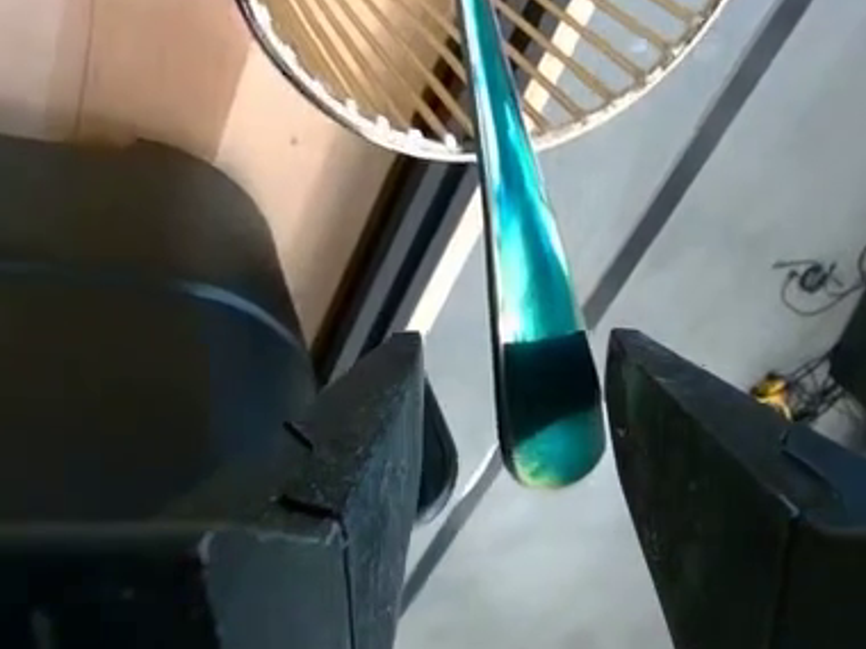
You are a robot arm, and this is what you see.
need to line up on the teal spoon located at (520, 331), how much each way
Answer: 0.002m left and 0.012m up
Compute the depth of the teal spoon located at (520, 331) in camera coordinates.
Answer: around 0.095m
